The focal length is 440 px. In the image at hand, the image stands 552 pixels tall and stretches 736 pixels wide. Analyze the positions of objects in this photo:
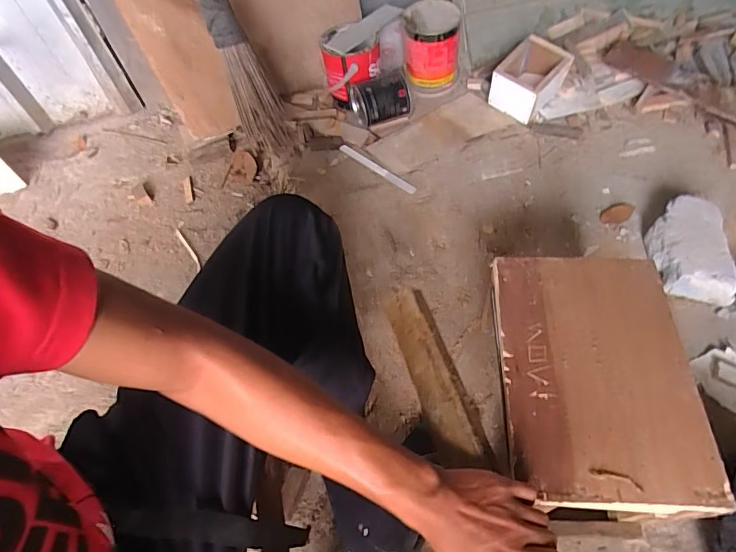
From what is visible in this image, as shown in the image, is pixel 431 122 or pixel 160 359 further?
pixel 431 122

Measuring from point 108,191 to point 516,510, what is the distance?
1.191 metres

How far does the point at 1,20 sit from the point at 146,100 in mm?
332

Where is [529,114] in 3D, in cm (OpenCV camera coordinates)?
(40.3, -40.2, 108.4)

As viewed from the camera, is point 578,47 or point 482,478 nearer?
point 482,478

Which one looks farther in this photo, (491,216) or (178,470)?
(491,216)

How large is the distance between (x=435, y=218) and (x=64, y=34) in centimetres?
104.7

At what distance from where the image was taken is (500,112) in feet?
3.730

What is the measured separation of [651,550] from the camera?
0.599 metres

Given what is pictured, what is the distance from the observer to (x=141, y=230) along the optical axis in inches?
43.54

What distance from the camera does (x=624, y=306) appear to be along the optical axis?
1.860 feet

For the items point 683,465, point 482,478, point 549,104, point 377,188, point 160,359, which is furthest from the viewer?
point 549,104

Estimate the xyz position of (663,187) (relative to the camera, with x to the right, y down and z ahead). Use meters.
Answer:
(0.653, -0.196, 0.944)

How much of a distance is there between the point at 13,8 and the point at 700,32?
179.1cm

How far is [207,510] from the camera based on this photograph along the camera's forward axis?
1.278 feet

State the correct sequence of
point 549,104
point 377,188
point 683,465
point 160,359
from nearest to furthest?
point 160,359 → point 683,465 → point 377,188 → point 549,104

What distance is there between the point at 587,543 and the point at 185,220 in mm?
1021

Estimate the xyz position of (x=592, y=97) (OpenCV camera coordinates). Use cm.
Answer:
(59.7, -47.2, 114.4)

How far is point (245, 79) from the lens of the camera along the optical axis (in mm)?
1050

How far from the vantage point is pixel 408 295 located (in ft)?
1.804

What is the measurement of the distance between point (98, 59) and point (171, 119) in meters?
0.217

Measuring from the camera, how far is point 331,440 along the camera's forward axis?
38.3cm

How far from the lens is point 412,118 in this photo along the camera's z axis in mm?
1139
